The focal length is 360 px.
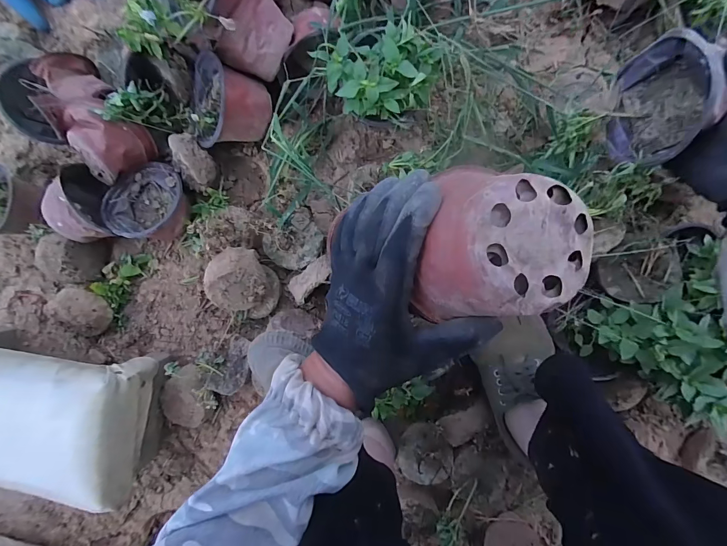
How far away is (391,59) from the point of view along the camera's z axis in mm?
381

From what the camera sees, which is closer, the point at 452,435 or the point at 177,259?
the point at 452,435

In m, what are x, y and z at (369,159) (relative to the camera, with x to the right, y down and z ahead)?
(0.009, -0.159, 0.501)

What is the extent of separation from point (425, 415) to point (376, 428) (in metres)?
0.118

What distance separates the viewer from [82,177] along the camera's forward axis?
56.4 centimetres

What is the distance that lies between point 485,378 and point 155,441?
480 mm

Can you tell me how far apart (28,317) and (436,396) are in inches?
25.61

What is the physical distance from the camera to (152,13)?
0.336 meters

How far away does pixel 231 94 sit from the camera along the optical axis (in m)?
0.418

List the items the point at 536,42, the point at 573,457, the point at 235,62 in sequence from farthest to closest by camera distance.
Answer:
the point at 536,42 → the point at 235,62 → the point at 573,457

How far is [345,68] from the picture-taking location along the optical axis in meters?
0.384

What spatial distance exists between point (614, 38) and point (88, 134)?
67.7cm

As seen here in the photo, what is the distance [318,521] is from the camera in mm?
247

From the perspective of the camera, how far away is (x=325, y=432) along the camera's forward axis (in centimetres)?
23.6

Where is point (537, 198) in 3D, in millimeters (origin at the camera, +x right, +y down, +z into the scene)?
(87, -37, 180)

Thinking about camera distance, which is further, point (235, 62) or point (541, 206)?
point (235, 62)

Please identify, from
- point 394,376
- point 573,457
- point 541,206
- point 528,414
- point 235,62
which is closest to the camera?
point 541,206

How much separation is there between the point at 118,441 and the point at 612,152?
2.079 feet

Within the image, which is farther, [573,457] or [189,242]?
[189,242]

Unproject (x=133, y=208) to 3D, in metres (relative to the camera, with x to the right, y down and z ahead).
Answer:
(-0.322, -0.090, 0.504)

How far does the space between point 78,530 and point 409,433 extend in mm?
556

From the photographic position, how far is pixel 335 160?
50.0cm

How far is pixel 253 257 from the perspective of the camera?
0.454m
